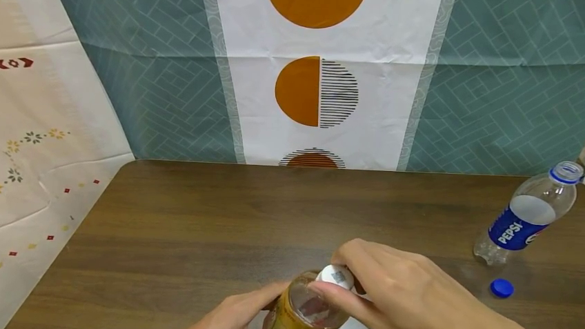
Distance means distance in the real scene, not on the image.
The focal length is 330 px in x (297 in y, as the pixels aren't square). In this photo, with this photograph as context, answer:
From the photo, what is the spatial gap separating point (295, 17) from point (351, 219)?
388 mm

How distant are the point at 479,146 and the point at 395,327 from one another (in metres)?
0.54

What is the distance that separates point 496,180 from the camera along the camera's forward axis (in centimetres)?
66.2

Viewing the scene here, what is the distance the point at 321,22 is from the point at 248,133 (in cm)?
27.0

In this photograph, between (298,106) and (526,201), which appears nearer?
(526,201)

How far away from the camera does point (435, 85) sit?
0.58 meters

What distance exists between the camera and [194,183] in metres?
0.71

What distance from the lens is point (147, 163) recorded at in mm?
774

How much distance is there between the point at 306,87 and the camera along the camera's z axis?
0.61 metres

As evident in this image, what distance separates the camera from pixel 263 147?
70.7cm

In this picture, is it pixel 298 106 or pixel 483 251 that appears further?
pixel 298 106

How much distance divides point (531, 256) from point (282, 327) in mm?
472

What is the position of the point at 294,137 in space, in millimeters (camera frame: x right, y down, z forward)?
(4, -59, 682)

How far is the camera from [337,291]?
9.54 inches

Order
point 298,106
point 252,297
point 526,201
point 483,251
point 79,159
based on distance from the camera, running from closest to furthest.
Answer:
point 252,297, point 526,201, point 483,251, point 298,106, point 79,159

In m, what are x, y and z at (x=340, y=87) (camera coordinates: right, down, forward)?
(0.087, -0.152, 0.602)

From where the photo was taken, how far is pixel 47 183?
0.73 meters

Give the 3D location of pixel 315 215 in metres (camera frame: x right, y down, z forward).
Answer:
(0.044, 0.110, 0.621)

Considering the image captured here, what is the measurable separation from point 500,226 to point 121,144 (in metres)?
0.78

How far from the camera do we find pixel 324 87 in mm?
606

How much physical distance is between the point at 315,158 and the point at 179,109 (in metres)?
0.29

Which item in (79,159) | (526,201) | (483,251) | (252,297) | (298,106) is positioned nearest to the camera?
(252,297)
